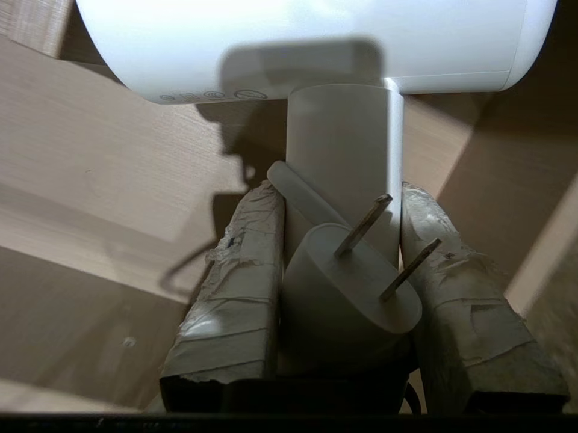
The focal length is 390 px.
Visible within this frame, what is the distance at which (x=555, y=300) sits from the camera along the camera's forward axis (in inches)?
11.94

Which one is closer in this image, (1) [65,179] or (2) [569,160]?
(2) [569,160]

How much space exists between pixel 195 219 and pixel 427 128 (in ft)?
0.630

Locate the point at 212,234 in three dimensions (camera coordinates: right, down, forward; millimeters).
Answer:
(-60, 14, 312)

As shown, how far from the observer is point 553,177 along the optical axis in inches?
7.96

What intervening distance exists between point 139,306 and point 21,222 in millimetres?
105

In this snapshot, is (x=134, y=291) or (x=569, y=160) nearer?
(x=569, y=160)

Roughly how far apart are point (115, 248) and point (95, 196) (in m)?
0.043

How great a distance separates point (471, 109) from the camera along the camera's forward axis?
0.948 ft

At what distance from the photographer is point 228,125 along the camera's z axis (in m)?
0.289

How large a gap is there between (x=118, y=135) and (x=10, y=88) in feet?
0.240

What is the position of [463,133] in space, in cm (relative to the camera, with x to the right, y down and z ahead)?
(13.3, -6.4, 29.1)

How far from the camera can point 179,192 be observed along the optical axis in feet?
0.985

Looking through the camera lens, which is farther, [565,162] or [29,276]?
[29,276]

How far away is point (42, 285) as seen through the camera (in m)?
0.300

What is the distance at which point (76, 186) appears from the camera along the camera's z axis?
0.960 feet

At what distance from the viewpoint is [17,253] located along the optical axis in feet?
0.992
